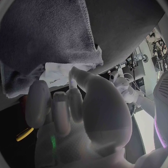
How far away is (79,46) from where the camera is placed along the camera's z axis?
91 millimetres

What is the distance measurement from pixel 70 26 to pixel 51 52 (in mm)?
44

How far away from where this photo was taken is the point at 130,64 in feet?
1.81

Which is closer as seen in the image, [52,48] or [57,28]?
[57,28]

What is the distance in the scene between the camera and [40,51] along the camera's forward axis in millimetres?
63

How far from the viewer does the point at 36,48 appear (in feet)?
0.18

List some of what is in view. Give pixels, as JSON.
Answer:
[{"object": "mask", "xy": [54, 75]}, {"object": "mat", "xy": [43, 27]}]

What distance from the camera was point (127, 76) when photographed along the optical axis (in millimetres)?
1024

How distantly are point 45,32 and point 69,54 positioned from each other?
56mm

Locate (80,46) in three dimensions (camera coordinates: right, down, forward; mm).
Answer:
(-5, -52, 90)

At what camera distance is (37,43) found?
0.05 meters

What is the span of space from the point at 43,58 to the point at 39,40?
30 millimetres

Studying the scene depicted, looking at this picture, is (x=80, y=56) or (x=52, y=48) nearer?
(x=52, y=48)

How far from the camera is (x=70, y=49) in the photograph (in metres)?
0.09

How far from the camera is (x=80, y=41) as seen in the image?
0.08 metres

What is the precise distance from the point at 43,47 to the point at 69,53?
0.05 meters

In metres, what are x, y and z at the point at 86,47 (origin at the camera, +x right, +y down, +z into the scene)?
(0.004, -0.052, 0.094)

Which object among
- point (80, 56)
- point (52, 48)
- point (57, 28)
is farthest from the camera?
point (80, 56)
